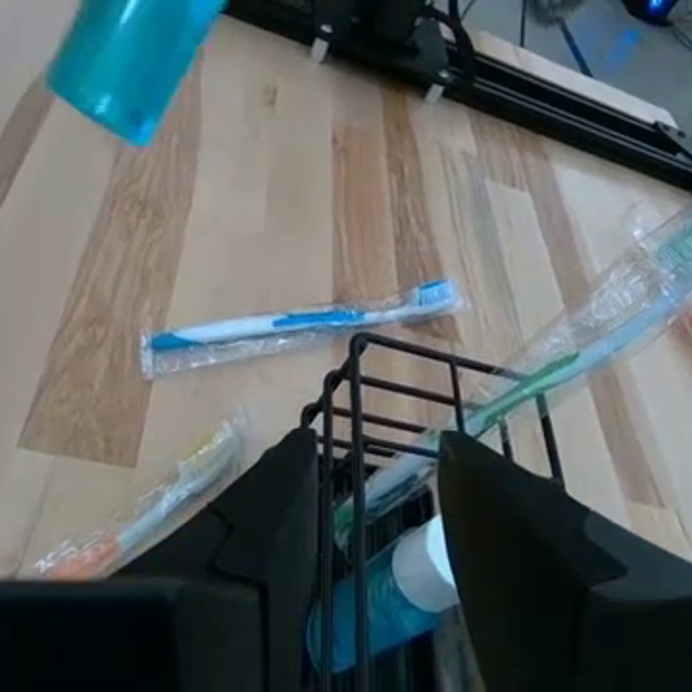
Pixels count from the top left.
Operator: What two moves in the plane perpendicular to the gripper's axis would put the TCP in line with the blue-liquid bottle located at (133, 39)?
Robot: Left 2.1 inches, then up 2.9 inches
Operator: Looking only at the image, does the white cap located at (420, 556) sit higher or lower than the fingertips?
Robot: Lower
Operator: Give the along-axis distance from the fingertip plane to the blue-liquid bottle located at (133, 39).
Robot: 2.6 inches
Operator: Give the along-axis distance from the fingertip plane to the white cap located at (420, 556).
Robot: 1.6 inches
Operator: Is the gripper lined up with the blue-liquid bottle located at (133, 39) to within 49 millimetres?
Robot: Nope
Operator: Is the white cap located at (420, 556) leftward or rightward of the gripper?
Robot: Right
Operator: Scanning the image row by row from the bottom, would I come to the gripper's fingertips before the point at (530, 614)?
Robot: Nope
